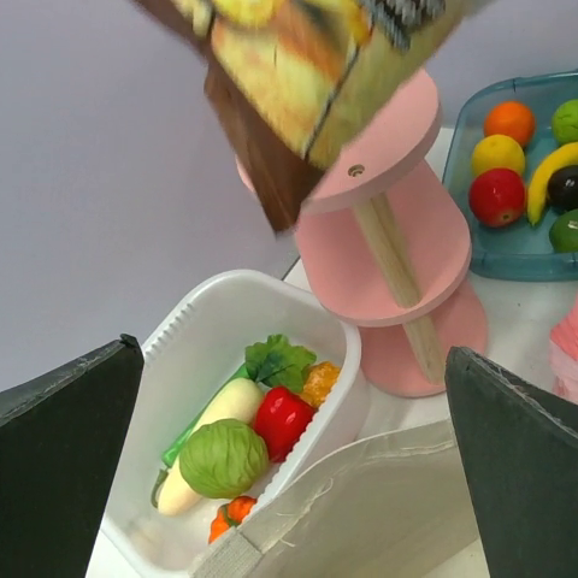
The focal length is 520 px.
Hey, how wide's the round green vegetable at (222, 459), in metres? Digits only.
0.093

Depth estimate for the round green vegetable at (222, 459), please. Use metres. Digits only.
0.570

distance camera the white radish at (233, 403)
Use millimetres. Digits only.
678

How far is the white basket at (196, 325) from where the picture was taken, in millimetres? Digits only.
718

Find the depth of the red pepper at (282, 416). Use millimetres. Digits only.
637

